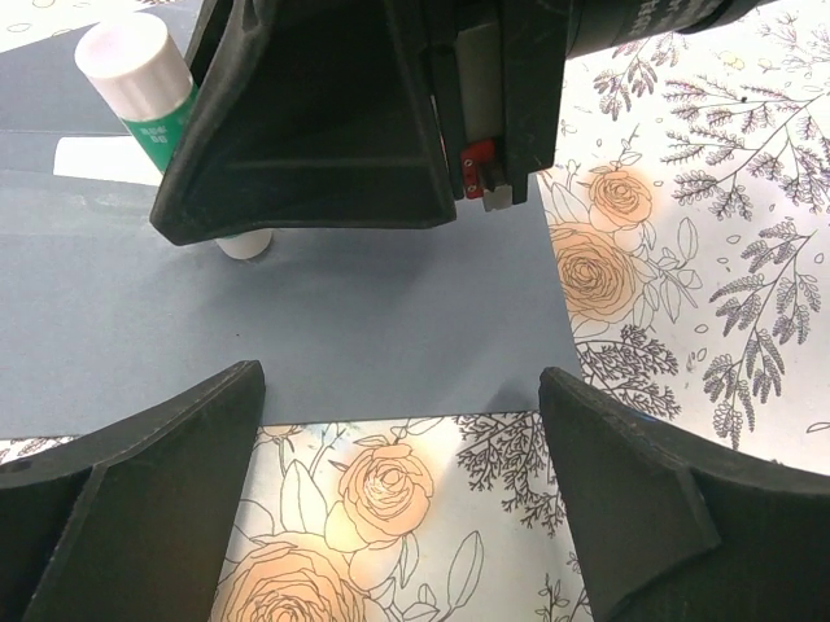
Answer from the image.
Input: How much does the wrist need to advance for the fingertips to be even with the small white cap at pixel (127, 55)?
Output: The fingertips would draw level with the small white cap at pixel (127, 55) after a forward move of 2.5 cm.
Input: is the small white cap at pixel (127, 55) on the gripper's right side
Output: No.
